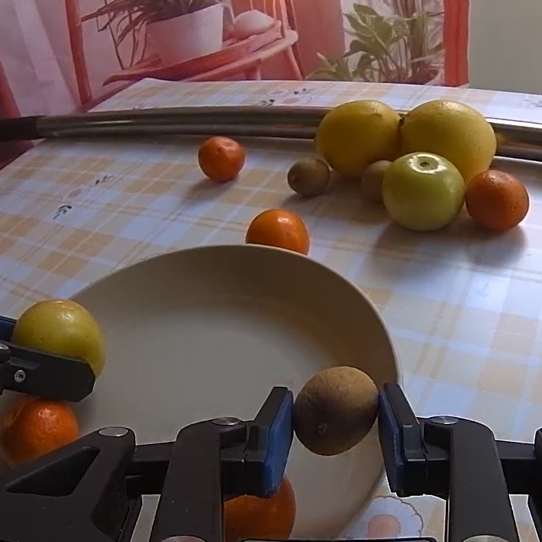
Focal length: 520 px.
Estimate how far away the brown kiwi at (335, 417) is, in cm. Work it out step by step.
Actual span ≈ 2.3 cm
Edges: (335, 367), (335, 454)
Span in pixels = 454 - 367 = 87 px
Depth = focal length * actual span / span in pixels = 520 * 2.3 / 87 = 13.7 cm
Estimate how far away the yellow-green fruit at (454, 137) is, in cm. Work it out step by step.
Actual span ≈ 6.2 cm
Edges: (407, 114), (494, 157)
Span in pixels = sqrt((494 - 407)^2 + (157 - 114)^2) = 97 px
Depth = focal length * actual span / span in pixels = 520 * 6.2 / 97 = 33.2 cm
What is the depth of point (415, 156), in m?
0.292
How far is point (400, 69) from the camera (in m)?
1.101
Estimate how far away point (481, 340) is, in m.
0.234
